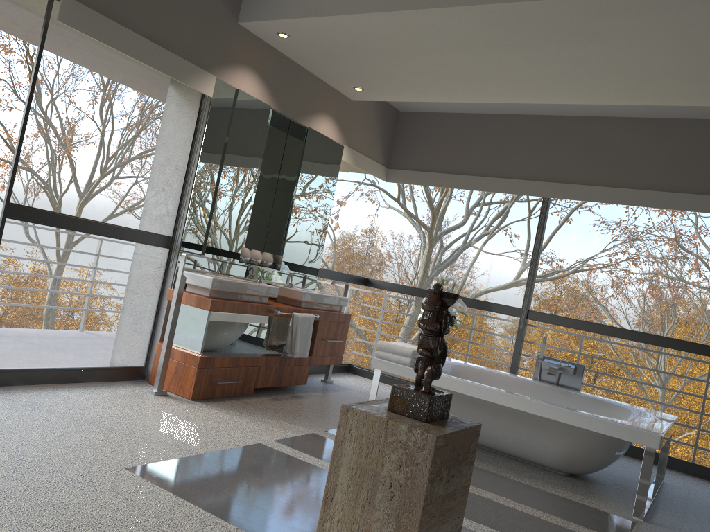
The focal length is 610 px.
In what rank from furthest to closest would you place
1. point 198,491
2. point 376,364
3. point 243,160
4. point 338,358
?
point 338,358 → point 243,160 → point 376,364 → point 198,491

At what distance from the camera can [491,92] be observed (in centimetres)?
510

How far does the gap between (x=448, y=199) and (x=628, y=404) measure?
47.7 feet

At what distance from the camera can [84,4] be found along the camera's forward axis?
366cm

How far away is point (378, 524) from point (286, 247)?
4110mm

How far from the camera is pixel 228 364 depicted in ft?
14.7

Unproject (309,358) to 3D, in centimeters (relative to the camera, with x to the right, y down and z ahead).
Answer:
(-39, 86, 534)

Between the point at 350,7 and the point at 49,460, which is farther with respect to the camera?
the point at 350,7

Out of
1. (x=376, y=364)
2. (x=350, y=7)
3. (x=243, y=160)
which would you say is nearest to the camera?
(x=350, y=7)

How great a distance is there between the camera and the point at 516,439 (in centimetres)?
425

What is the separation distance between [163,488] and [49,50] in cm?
785

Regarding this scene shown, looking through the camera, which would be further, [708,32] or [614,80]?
[614,80]

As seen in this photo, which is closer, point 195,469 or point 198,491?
point 198,491

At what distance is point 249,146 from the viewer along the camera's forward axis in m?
4.97

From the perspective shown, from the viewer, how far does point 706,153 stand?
17.3ft

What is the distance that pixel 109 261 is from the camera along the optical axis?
18.5ft

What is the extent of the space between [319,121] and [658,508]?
408 centimetres

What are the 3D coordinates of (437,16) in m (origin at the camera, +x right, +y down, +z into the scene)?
(0.53, -1.55, 3.91)

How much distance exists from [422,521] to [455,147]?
17.7 ft

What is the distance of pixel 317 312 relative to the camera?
5.34 meters

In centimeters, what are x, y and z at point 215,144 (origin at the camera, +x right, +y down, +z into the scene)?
(-106, -88, 468)

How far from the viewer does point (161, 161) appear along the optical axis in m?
8.33

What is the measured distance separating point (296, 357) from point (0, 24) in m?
3.26
